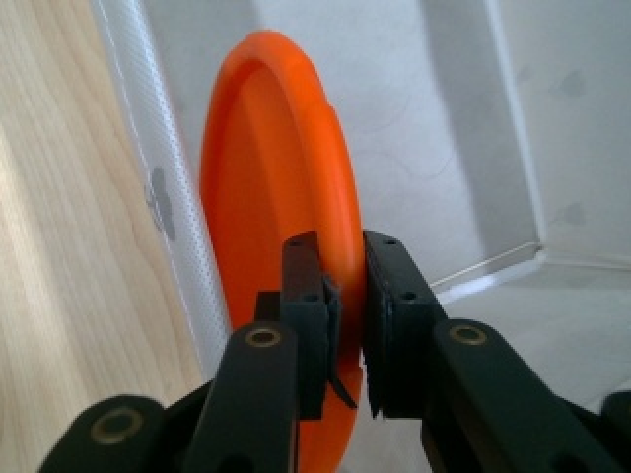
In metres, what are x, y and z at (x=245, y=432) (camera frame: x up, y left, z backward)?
(-0.024, 0.009, -0.052)

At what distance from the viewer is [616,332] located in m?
0.244

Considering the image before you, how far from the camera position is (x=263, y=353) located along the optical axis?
0.221 ft

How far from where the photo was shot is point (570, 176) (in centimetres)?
31.7

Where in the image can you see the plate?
(280, 198)

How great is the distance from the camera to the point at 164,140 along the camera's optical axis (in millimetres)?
93

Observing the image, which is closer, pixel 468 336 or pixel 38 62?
pixel 468 336

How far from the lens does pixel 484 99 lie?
1.092 ft

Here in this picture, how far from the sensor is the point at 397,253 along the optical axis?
96 millimetres

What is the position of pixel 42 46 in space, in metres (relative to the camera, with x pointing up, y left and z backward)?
(0.115, 0.165, -0.252)

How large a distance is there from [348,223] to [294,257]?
0.014 m

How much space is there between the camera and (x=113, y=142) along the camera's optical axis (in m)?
0.265

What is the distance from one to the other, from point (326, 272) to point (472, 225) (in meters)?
0.269

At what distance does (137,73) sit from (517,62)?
32.1 centimetres

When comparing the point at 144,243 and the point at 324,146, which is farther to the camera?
the point at 144,243

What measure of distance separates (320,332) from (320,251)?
22mm

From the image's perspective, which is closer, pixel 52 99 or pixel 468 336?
pixel 468 336

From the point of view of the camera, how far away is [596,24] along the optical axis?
0.894ft
